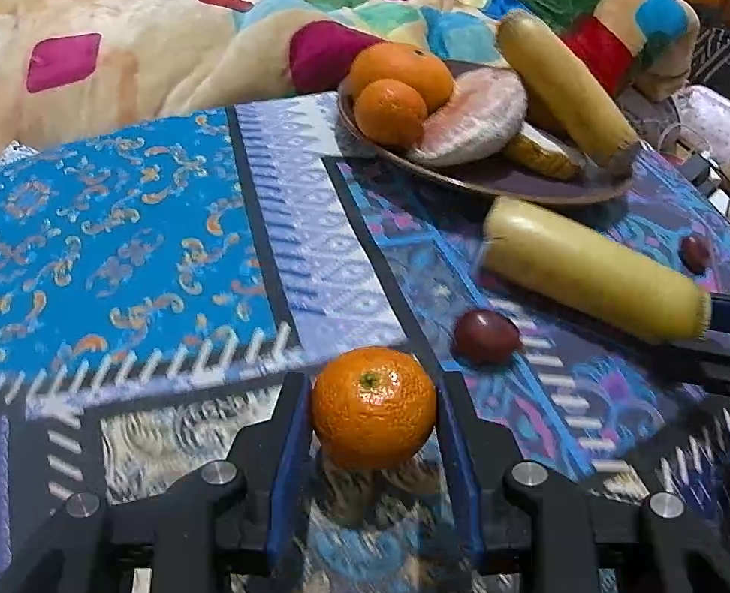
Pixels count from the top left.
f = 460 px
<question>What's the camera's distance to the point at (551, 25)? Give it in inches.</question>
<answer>The point at (551, 25) sits about 24.5 inches away.</answer>
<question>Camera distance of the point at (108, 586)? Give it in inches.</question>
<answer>2.1 inches.</answer>
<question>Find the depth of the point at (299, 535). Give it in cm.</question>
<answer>Its depth is about 12.4 centimetres.</answer>
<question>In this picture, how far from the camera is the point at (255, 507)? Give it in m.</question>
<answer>Somewhere near 0.074 metres.</answer>
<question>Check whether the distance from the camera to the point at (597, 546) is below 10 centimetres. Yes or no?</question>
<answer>Yes</answer>
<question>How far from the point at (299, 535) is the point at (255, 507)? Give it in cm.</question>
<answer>Approximately 6.1 centimetres.</answer>
